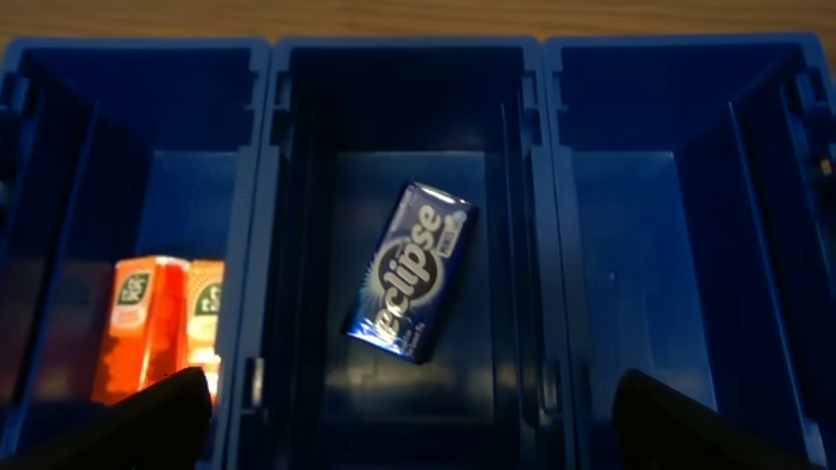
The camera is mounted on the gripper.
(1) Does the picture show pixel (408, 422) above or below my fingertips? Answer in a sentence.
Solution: In the picture, pixel (408, 422) is below the fingertips.
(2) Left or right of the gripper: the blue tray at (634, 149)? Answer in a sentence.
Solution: Measured against the claw, the blue tray at (634, 149) lies right.
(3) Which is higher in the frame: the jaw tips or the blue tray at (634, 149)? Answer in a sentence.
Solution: The blue tray at (634, 149) is higher in the frame.
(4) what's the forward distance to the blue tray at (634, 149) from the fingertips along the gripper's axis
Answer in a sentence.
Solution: The gripper's remaining advance to be level with the blue tray at (634, 149) is 0.150 m.
